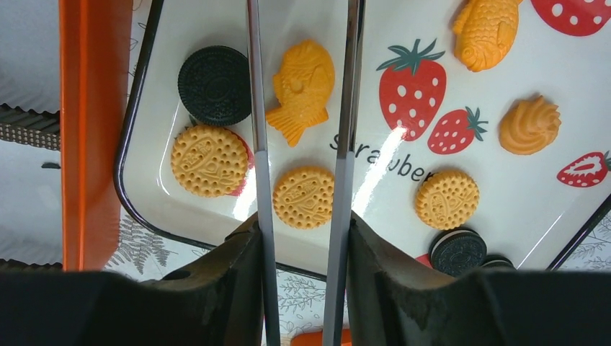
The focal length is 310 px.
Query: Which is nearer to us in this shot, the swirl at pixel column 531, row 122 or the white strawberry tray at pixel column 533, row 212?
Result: The swirl is closer.
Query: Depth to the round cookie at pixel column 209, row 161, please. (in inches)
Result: 7.8in.
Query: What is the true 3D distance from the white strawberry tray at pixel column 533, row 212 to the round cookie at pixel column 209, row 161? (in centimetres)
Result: 26.1cm or so.
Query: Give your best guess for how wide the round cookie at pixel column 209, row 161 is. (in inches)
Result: It's about 1.8in across.
